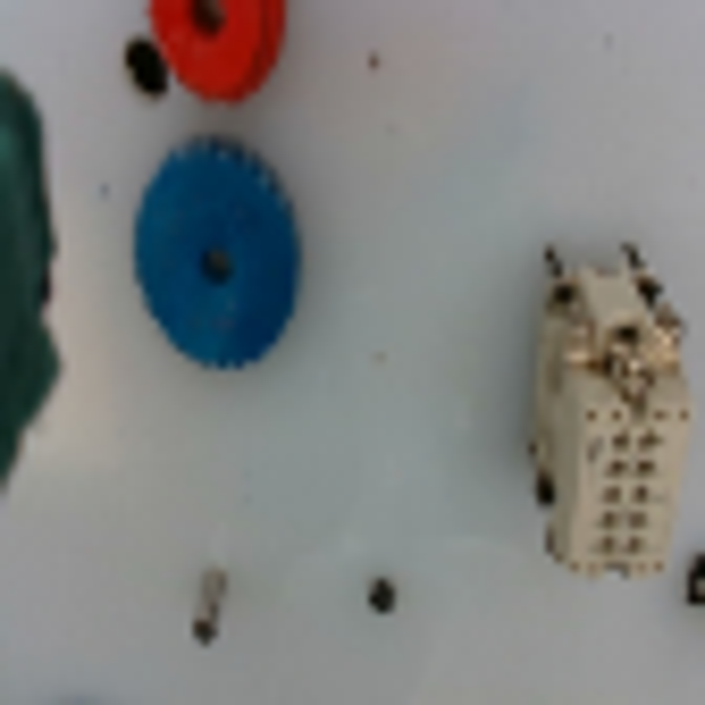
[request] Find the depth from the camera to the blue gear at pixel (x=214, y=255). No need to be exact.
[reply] 321 mm
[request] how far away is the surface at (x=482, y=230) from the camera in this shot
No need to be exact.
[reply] 286 mm
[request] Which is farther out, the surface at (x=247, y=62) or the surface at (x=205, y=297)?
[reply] the surface at (x=205, y=297)
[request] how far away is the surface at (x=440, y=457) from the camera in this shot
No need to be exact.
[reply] 331 mm
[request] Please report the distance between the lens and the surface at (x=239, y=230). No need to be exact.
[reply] 312 mm
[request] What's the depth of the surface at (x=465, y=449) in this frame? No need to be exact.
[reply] 325 mm
